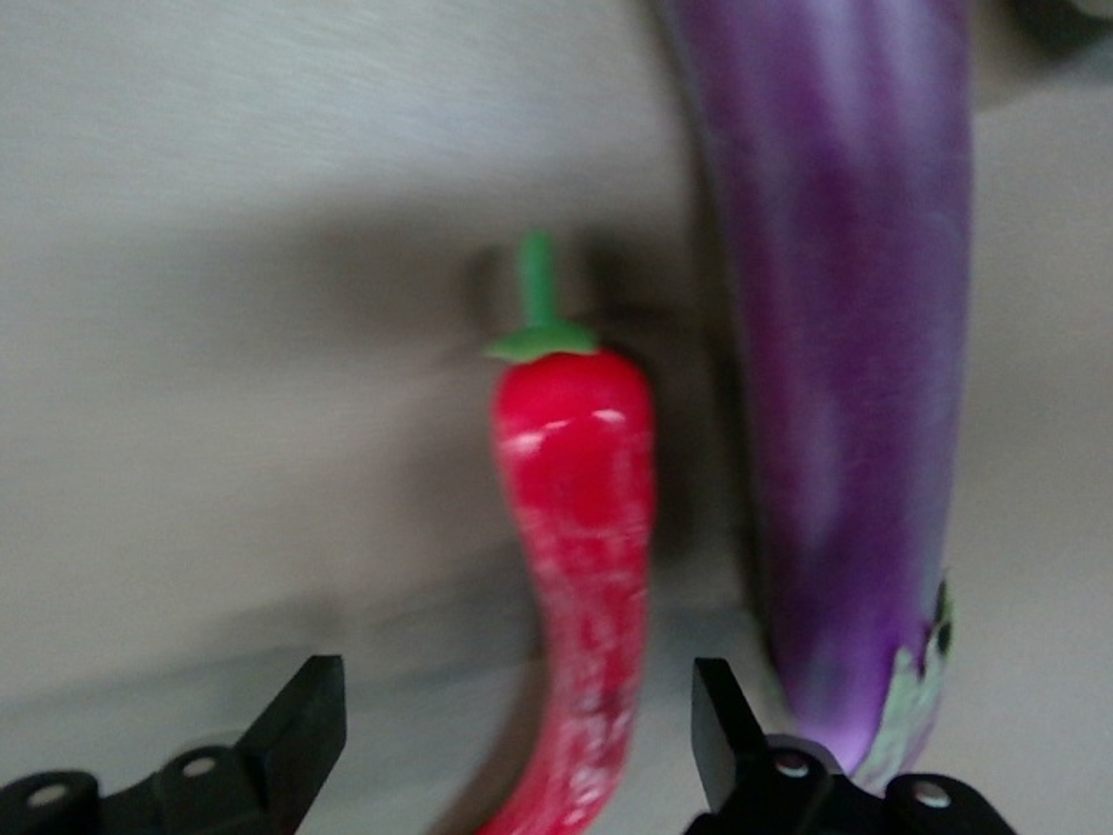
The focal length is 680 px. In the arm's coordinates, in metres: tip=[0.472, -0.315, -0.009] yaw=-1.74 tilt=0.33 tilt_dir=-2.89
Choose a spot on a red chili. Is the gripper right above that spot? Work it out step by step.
Red chili: pixel (574, 404)
Going straight down, the gripper lands at: (519, 679)
Offset right in the image ≈ 0.012 m
Offset up in the image ≈ 0.078 m
Image right, in the arm's axes = (cos(yaw), sin(yaw)) = (cos(-1.74), sin(-1.74)) = (-0.168, -0.986)
Image up, in the arm's axes = (-sin(yaw), cos(yaw)) = (0.986, -0.168)
Move = offset right × image right + offset up × image up = 0.012 × (-0.168, -0.986) + 0.078 × (0.986, -0.168) = (0.075, -0.025) m
Target = tip + move = (0.472, -0.315) + (0.075, -0.025) = (0.547, -0.340) m
Distance to move = √(0.075² + (-0.025)²) = 0.079 m
Lined up (within 0.02 m)? 0.079 ≥ 0.02, so no
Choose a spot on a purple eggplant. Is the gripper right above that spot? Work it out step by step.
Purple eggplant: pixel (832, 103)
Going straight down, the gripper lands at: (519, 679)
Offset right in the image ≈ 0.049 m
Offset up in the image ≈ 0.125 m
Image right, in the arm's axes = (cos(yaw), sin(yaw)) = (cos(-1.74), sin(-1.74)) = (-0.168, -0.986)
Image up, in the arm's axes = (-sin(yaw), cos(yaw)) = (0.986, -0.168)
Move = offset right × image right + offset up × image up = 0.049 × (-0.168, -0.986) + 0.125 × (0.986, -0.168) = (0.115, -0.069) m
Target = tip + move = (0.472, -0.315) + (0.115, -0.069) = (0.587, -0.384) m
Distance to move = √(0.115² + (-0.069)²) = 0.134 m
Lined up (within 0.02 m)? 0.134 ≥ 0.02, so no
